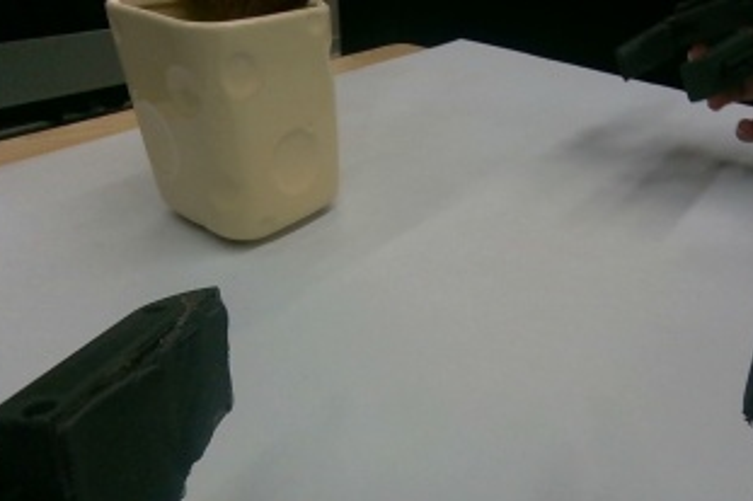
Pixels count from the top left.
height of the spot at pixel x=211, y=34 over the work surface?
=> 11 centimetres
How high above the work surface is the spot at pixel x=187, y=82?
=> 9 centimetres
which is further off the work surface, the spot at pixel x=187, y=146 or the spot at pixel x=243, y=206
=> the spot at pixel x=187, y=146
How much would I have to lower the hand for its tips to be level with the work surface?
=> 9 centimetres
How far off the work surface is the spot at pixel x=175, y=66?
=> 9 centimetres
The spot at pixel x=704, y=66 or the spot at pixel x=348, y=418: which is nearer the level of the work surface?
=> the spot at pixel x=348, y=418
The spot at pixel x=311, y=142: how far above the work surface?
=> 5 centimetres
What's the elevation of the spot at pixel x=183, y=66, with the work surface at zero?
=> 9 centimetres
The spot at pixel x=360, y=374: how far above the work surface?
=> 0 centimetres
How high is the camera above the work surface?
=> 16 centimetres
